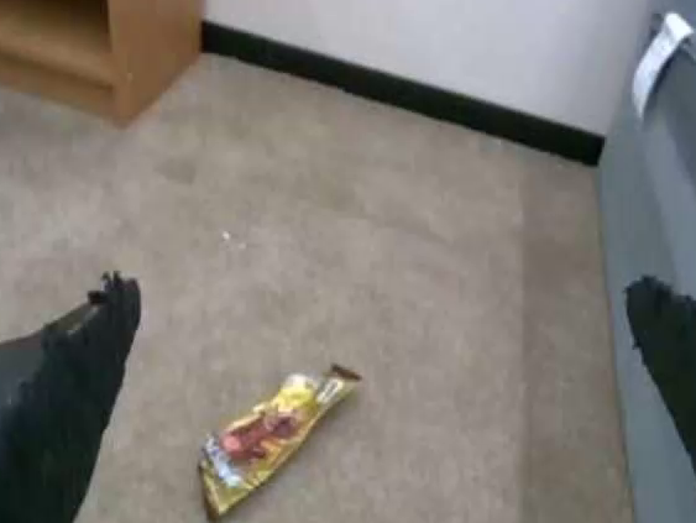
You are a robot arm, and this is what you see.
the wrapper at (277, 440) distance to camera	0.619 metres
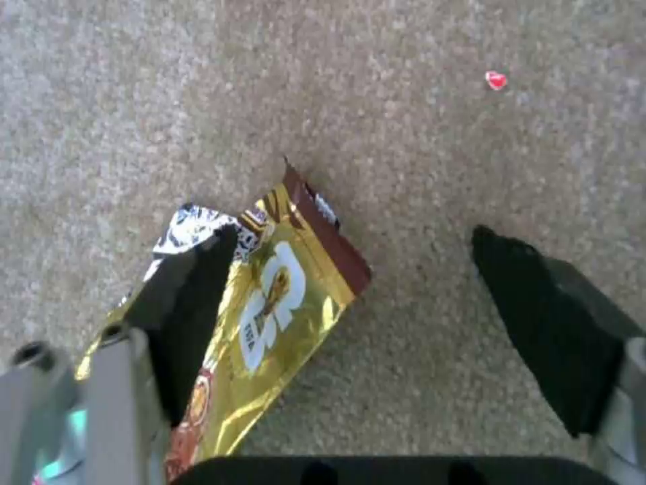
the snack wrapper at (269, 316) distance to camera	0.112 metres
